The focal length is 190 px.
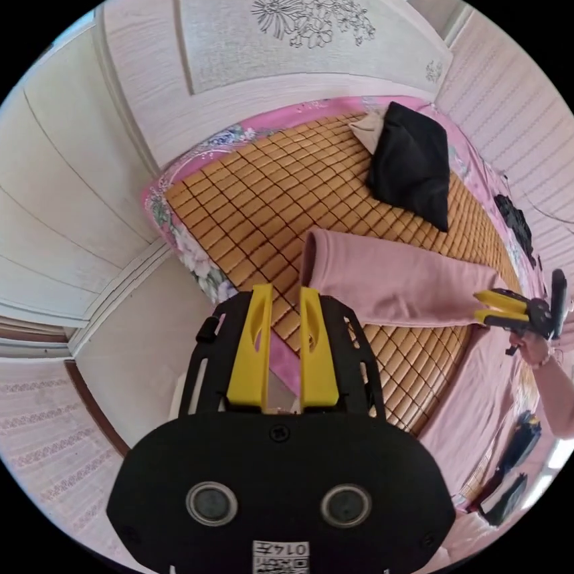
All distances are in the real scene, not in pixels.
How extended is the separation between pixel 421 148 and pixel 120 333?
166.5cm

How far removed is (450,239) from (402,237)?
0.23 metres

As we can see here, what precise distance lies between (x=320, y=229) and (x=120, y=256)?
40.55 inches

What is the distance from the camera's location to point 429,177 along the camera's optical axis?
416mm

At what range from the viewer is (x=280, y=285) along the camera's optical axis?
344mm

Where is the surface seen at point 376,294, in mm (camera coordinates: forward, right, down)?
(360, 184, 16)

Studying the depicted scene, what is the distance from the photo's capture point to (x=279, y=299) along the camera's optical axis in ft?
1.11

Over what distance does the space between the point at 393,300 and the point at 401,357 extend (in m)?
0.13

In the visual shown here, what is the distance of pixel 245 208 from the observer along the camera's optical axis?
0.37 metres

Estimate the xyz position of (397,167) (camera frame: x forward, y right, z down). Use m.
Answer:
(0.413, 0.309, -0.334)

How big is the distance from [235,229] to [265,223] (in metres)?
0.06

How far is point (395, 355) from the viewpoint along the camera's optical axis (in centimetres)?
34.4

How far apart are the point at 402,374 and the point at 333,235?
0.33 metres

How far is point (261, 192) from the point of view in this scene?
38.0 cm

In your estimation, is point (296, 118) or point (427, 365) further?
point (296, 118)

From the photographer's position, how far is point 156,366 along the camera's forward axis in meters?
0.86

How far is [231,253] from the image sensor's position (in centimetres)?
34.4

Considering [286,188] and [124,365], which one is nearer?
[286,188]

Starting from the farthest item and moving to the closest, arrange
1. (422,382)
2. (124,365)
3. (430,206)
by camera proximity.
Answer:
(124,365)
(430,206)
(422,382)

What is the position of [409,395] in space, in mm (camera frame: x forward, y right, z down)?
(324, 270, 240)

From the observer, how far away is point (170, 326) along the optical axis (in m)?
0.92

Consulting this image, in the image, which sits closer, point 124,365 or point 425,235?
point 425,235

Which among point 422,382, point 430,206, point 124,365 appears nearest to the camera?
point 422,382
